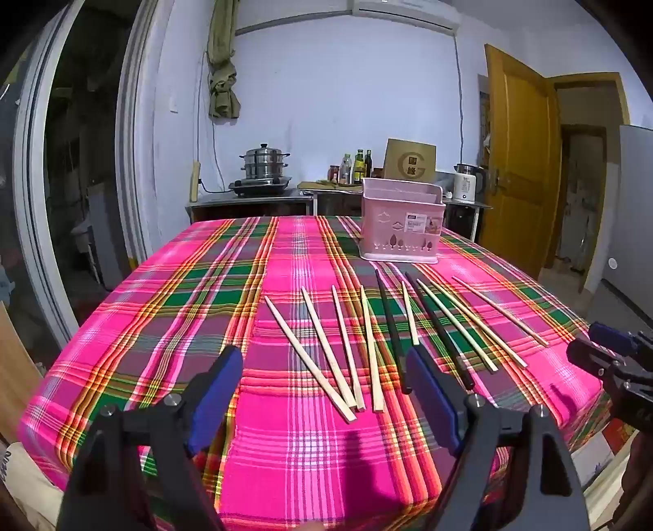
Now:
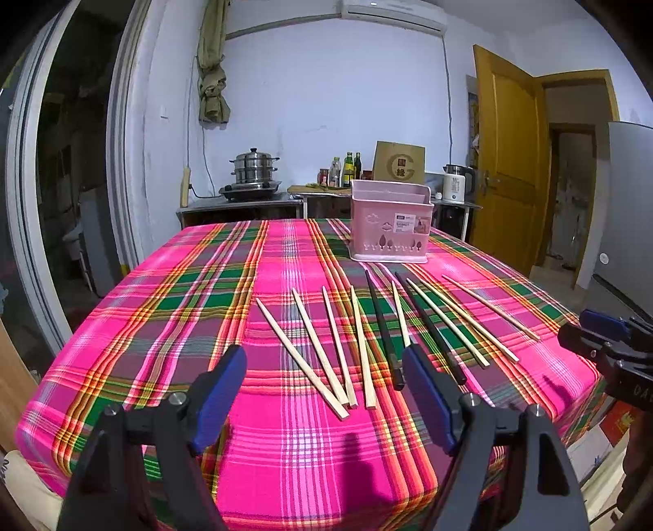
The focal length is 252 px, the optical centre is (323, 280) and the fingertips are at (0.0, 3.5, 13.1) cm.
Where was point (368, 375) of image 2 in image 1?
[376, 378]
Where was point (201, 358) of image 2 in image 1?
[207, 357]
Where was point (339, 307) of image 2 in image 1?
[348, 307]
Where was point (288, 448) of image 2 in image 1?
[294, 451]
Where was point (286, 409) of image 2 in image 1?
[293, 411]
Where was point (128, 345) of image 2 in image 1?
[134, 341]
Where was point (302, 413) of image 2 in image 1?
[309, 416]
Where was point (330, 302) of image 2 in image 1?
[339, 302]
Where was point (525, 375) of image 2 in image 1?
[533, 382]
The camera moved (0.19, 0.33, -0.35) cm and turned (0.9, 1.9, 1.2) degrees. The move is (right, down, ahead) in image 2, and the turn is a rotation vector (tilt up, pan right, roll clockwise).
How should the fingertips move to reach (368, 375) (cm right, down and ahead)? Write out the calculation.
Same point in image 1: (376, 378)
Lens distortion: small
Corrected for the turn = (376, 378) rotated by (-0.9, -1.9, -1.2) degrees = (370, 381)
Parallax in y = 381 - 375 = 6 px, too small to triangulate
Estimated depth ≈ 19.6 cm
Right of the camera ≈ 3.8 cm
Down from the camera ≈ 7.9 cm
From the fingertips = (right, down, depth) - fingertips = (3.8, 7.9, 19.6) - (0.0, 3.5, 13.1) = (3.8, 4.4, 6.5) cm
Would closing now pinch that exact spot? no
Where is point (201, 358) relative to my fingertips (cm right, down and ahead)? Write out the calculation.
Same point in image 1: (207, 357)
Lens distortion: too large to triangulate
Estimated depth ≈ 20.8 cm
Right of the camera ≈ -11.4 cm
Down from the camera ≈ 7.3 cm
From the fingertips = (right, down, depth) - fingertips = (-11.4, 7.3, 20.8) - (0.0, 3.5, 13.1) = (-11.4, 3.8, 7.7) cm
Would closing now pinch that exact spot? no
